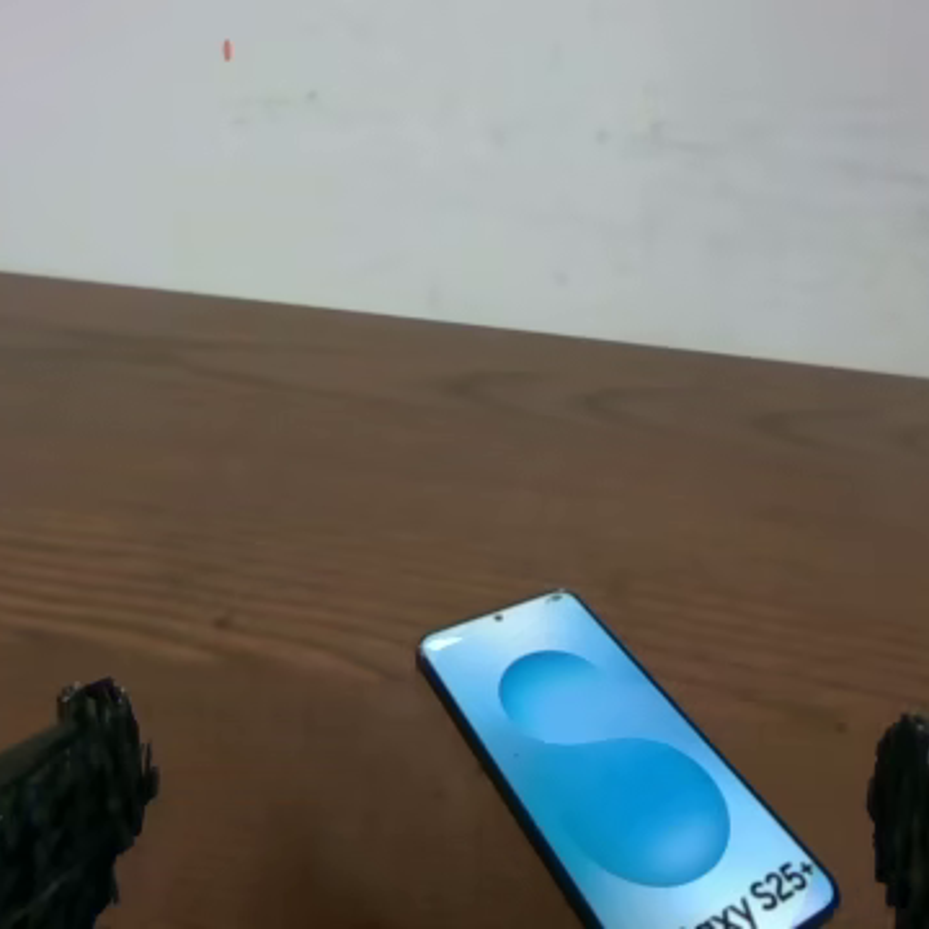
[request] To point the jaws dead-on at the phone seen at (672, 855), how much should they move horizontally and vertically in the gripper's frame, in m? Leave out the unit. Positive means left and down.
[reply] -0.052, 0.153
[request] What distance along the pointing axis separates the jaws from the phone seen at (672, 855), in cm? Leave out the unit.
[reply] 11.1
